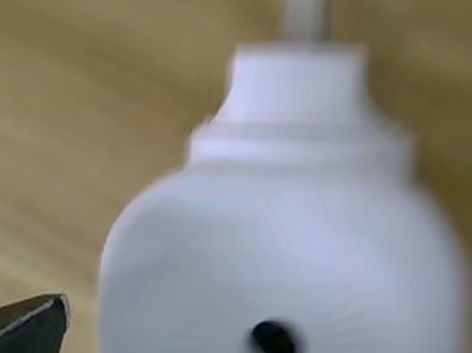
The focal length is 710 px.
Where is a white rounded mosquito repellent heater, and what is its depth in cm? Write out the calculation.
Location: (280, 352)
Opposite edges: (108, 240), (456, 240)
Size in the image = 456 - 108 = 348 px
Physical size: about 4.4 cm
Distance = focal length * physical size / size in the image = 710 * 4.4 / 348 = 9.0 cm
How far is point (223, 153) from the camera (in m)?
0.093
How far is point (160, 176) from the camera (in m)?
0.121
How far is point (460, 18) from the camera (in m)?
0.104
